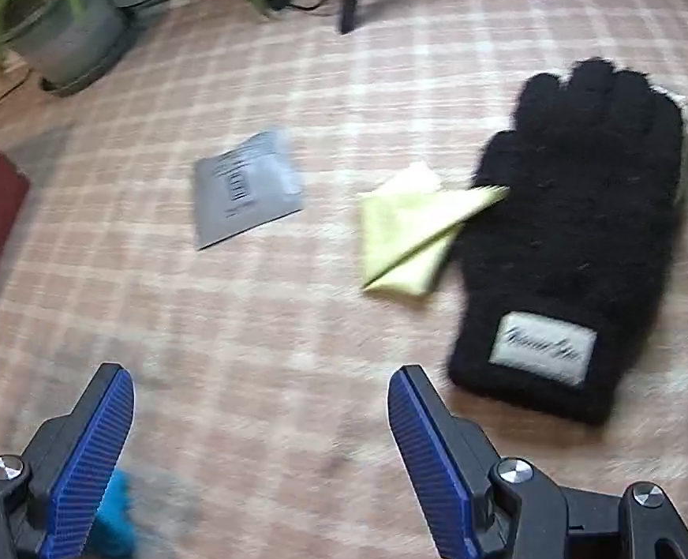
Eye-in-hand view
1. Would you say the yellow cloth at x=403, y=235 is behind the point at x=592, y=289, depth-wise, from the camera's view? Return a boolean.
true
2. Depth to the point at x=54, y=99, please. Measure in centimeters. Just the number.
48.8
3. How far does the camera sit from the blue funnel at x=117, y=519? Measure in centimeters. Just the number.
20.1
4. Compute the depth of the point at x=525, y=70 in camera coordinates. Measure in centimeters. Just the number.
29.5
